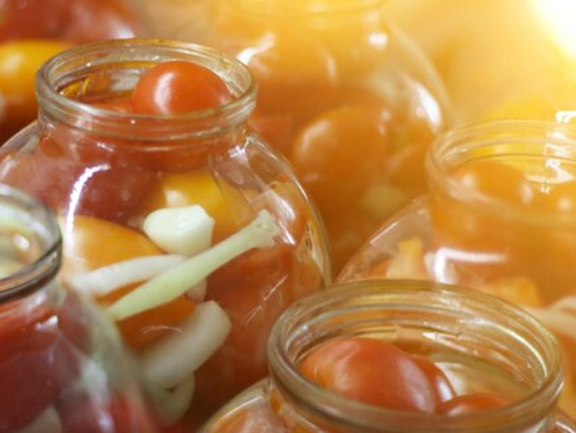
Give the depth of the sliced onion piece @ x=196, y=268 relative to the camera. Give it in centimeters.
69.2
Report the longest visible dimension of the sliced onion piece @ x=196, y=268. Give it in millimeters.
67
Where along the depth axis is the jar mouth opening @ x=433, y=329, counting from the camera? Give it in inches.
24.3
